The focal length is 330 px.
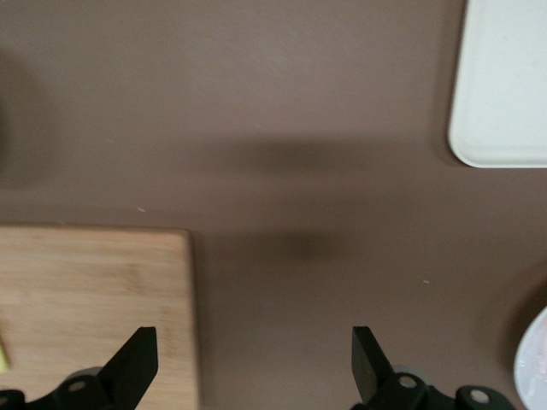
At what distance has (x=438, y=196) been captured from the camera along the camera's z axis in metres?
0.323

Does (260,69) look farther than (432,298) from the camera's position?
No

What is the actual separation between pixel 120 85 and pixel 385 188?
0.875ft

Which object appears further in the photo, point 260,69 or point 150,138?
point 150,138

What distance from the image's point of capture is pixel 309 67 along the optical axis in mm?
291

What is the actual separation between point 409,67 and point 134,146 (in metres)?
0.263

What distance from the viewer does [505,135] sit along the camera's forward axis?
0.986 ft

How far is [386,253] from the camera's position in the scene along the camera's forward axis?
1.124 feet

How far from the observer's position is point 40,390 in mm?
396

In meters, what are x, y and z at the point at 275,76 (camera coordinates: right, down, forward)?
(0.000, -0.118, 0.294)

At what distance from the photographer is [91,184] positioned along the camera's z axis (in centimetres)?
32.8

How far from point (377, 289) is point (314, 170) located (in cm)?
14.8

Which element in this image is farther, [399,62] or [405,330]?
[405,330]

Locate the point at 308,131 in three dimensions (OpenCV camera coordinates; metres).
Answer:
(0.030, -0.071, 0.308)

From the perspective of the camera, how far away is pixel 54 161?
32.3cm

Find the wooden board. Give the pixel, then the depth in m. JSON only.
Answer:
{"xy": [95, 299], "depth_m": 0.356}

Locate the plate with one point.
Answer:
(538, 360)

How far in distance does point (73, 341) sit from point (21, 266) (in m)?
0.100

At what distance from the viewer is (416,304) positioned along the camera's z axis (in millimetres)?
360
